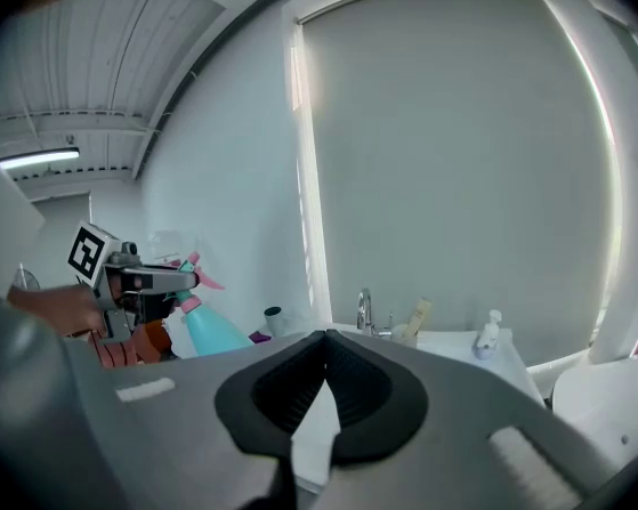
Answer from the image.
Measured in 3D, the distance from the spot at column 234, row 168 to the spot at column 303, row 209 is 48.4 centimeters.
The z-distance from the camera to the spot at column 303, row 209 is 67.8 centimeters.
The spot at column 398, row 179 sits 57.5 centimeters from the camera.
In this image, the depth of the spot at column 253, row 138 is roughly 69.5 centimeters.
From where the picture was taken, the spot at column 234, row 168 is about 79.7 centimeters away.
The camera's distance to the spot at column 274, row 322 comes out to 69.3 centimeters.
